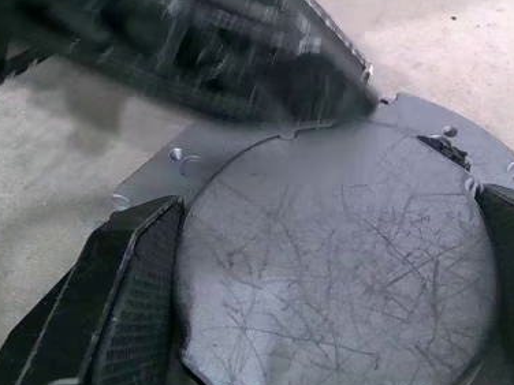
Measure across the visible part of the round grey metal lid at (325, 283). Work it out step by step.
Real size ≈ 5.4 cm
Edge pixels: (177, 293), (494, 272)
Size in the image = √((494 - 177)² + (293 - 272)²) = 318 px
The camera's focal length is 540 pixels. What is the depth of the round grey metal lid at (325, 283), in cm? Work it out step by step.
Depth = focal length × real size / size in the image = 540 × 5.4 / 318 = 9.2 cm
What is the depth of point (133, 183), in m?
0.106
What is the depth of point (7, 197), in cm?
13.5
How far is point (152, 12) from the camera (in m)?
0.089
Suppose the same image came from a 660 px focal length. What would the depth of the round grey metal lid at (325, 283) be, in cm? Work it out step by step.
Depth = focal length × real size / size in the image = 660 × 5.4 / 318 = 11.2 cm
